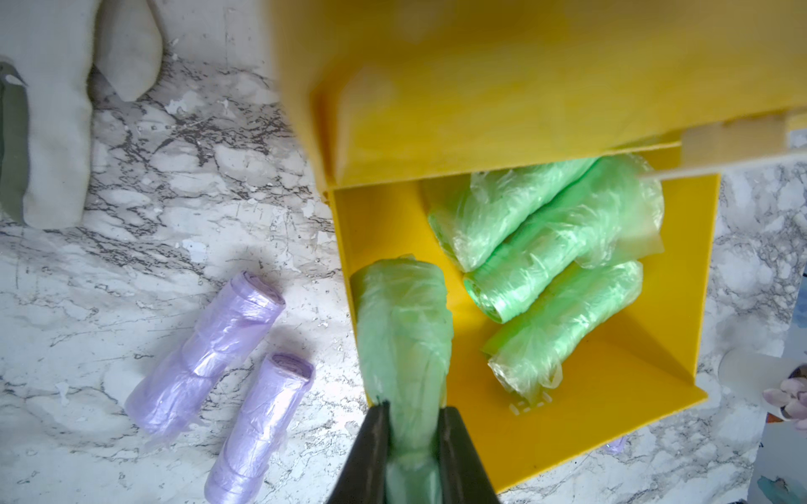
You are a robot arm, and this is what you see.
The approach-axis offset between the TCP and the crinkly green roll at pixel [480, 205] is 6.3 centimeters.
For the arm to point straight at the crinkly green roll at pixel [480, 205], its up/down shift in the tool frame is 4.9 centimeters up.
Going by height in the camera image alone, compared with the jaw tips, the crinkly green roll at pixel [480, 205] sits higher.
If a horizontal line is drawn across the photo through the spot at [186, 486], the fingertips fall above it.
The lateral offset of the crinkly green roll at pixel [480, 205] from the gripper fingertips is 3.4 centimeters right.
